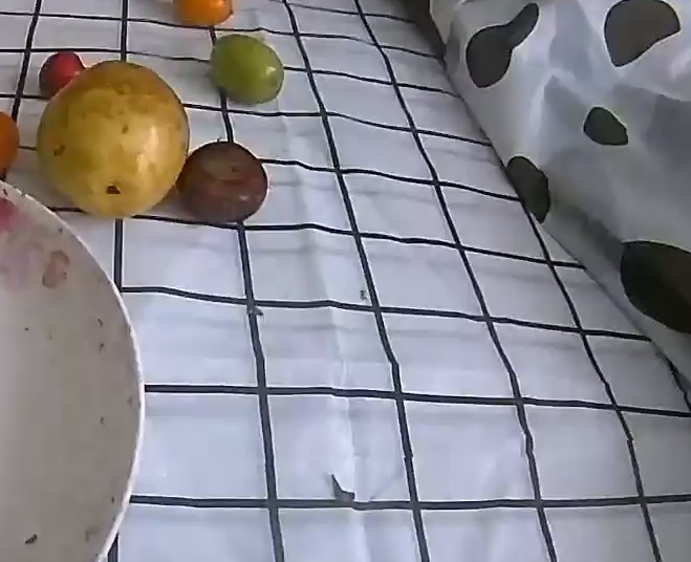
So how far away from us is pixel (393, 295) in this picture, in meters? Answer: Approximately 0.296 meters
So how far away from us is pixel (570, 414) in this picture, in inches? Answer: Approximately 11.1 inches
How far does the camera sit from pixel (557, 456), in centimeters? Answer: Approximately 26.7 centimeters
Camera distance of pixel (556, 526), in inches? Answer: Approximately 9.7 inches
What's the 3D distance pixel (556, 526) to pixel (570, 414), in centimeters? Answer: Approximately 4.9 centimeters
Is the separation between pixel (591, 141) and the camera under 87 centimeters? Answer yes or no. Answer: Yes
